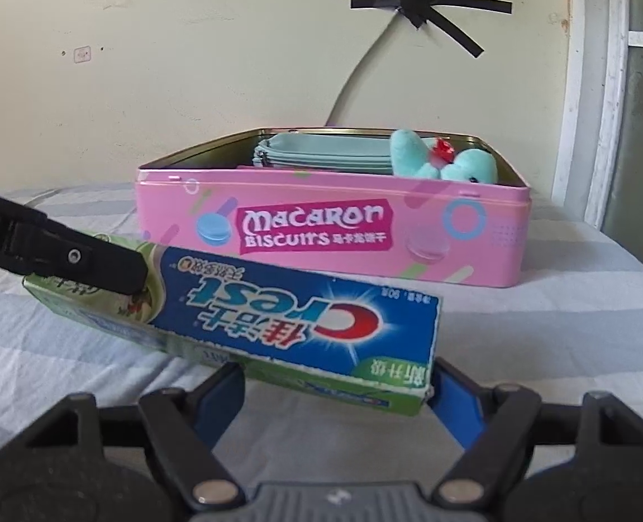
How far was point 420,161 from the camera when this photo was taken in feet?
0.956

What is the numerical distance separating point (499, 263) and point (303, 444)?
17.5 centimetres

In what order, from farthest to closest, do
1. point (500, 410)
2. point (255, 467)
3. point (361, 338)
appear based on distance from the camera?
1. point (255, 467)
2. point (361, 338)
3. point (500, 410)

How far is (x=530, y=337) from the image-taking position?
214 millimetres

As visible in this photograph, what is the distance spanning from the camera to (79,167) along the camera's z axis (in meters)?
0.582

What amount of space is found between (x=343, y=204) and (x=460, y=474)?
217 millimetres

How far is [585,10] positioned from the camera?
42.2cm

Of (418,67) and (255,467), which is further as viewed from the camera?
(418,67)

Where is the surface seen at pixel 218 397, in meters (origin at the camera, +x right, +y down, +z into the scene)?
(-0.028, 0.037, 0.108)

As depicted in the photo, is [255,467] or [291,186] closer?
[255,467]

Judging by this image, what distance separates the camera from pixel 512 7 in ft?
1.537

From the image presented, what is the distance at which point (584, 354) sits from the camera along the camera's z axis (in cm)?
19.6

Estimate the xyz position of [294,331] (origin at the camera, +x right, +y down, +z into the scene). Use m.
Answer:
(-0.008, 0.022, 0.129)

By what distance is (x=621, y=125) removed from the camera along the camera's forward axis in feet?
1.493

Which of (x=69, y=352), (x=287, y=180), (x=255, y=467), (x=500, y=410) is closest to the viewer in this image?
(x=500, y=410)

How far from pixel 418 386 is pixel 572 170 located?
22.39 inches

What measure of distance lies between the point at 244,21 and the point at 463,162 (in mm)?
391

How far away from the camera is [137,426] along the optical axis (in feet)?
0.263

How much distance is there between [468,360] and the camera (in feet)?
0.658

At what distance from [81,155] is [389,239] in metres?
0.549

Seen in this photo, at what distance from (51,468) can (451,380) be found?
0.103 meters

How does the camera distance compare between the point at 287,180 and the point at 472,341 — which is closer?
the point at 472,341

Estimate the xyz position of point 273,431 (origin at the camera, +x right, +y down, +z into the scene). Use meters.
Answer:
(-0.021, 0.071, 0.164)
